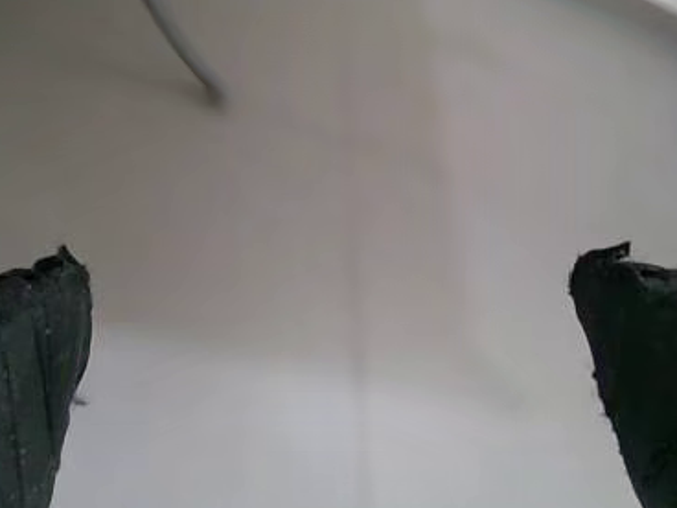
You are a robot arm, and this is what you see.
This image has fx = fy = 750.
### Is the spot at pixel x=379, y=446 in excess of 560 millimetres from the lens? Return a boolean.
True

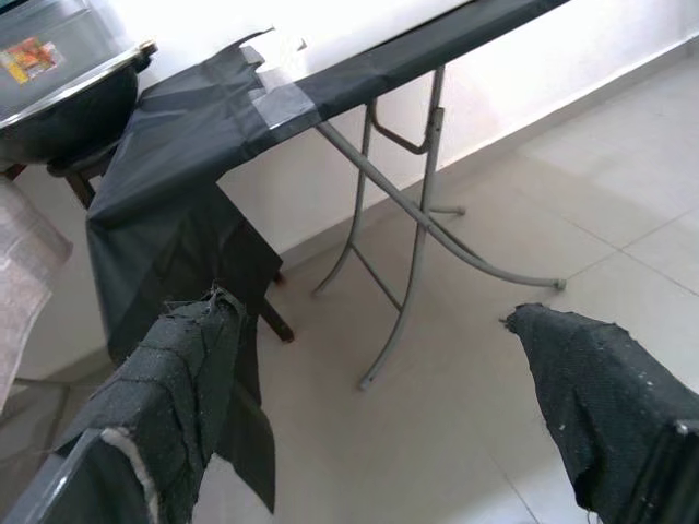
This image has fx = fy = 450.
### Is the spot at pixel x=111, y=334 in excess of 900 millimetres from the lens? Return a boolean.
False

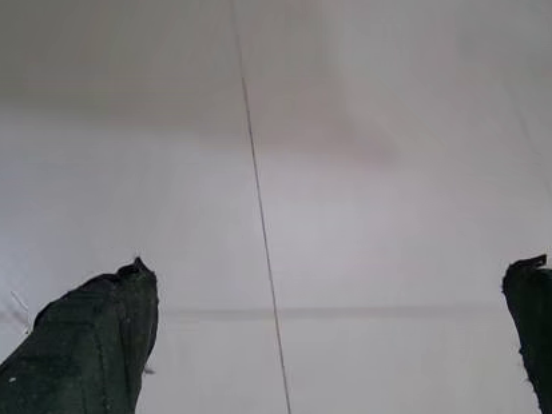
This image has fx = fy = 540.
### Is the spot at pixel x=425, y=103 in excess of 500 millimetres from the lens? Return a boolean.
True

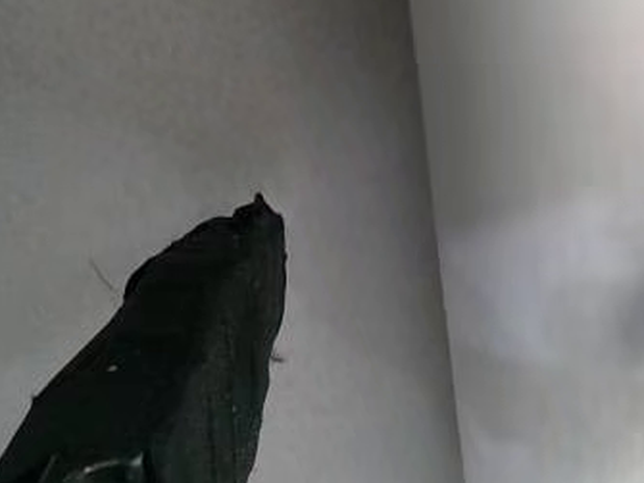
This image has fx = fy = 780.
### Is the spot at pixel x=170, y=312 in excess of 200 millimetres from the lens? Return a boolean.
False

